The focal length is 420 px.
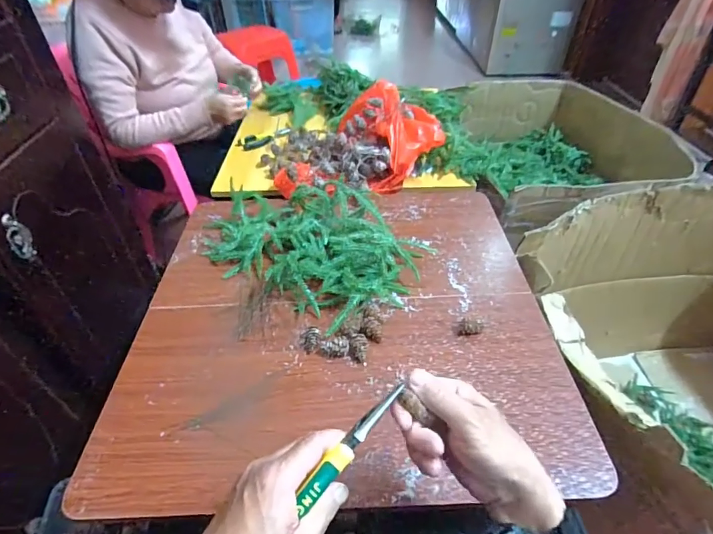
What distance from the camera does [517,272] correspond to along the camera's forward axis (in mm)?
658

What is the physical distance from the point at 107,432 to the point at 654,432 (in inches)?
25.02

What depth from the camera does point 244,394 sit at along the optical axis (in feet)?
1.702

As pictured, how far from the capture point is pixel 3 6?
698 millimetres

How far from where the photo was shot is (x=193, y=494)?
440 mm

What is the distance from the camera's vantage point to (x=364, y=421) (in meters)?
0.334

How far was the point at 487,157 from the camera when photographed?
3.058 feet

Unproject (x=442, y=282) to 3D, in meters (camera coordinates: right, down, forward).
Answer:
(0.133, 0.024, 0.650)

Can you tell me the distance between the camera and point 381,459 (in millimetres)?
457

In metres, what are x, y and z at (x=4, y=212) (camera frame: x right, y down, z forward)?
(-0.572, -0.088, 0.681)

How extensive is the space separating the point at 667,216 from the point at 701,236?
0.457 ft

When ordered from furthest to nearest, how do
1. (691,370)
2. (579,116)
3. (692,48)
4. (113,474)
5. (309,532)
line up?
(692,48)
(579,116)
(691,370)
(113,474)
(309,532)

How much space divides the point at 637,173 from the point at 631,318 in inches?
16.21

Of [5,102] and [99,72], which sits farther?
[99,72]

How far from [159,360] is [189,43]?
39.60 inches

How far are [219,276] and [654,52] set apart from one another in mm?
2337

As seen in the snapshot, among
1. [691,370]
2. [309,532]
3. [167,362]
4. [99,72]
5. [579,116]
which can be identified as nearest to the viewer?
[309,532]

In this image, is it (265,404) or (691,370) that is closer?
(265,404)

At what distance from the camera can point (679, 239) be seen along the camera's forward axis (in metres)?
0.961

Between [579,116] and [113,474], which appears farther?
[579,116]

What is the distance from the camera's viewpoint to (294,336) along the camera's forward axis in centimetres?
58.2

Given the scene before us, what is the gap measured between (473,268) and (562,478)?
0.318 m

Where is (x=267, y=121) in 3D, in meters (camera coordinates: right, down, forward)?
(-0.252, -0.413, 1.186)
